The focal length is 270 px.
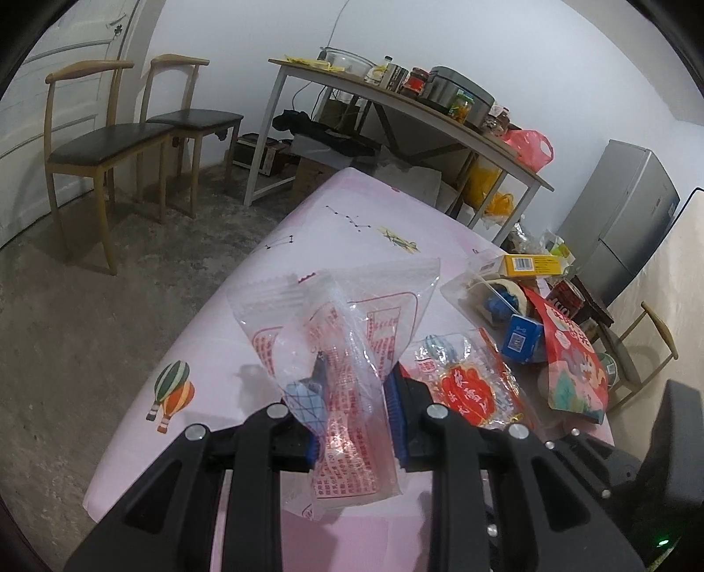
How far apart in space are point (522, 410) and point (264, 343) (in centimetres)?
25.6

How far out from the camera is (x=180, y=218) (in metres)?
0.976

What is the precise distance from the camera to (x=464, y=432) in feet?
0.222

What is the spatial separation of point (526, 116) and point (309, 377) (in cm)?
244.3

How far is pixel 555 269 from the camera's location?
325mm

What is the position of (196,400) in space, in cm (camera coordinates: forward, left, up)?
(13.4, 9.3, -6.2)

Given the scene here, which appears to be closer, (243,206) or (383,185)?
(383,185)

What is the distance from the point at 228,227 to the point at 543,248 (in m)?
1.876

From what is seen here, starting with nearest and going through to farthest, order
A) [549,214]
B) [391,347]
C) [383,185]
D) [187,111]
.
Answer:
1. [391,347]
2. [383,185]
3. [187,111]
4. [549,214]

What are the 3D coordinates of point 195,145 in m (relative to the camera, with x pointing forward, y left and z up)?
(0.807, 0.612, 0.588)

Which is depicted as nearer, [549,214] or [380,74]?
[380,74]

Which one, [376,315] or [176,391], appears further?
[176,391]

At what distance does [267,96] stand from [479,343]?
6.011 feet

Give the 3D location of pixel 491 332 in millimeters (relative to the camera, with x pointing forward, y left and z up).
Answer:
(319, -182, -48)

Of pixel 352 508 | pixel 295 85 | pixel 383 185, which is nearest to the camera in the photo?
pixel 352 508

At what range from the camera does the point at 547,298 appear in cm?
39.7

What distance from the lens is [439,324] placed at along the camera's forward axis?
29.3 cm

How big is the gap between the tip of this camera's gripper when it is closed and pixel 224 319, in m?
0.112

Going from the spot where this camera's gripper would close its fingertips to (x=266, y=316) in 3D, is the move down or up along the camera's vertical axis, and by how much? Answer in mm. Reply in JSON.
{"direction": "up", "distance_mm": 27}

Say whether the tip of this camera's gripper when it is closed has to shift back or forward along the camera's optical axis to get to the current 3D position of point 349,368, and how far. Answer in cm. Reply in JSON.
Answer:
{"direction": "back", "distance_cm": 4.4}

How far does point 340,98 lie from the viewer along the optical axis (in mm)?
1463

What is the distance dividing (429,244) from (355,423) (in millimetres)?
410

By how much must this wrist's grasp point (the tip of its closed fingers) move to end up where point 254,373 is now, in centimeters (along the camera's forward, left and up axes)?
(3.6, 6.5, -1.7)

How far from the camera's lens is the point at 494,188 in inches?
50.38

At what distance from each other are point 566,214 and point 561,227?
0.139 metres

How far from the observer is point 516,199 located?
74.35 inches

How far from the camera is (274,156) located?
148.7cm
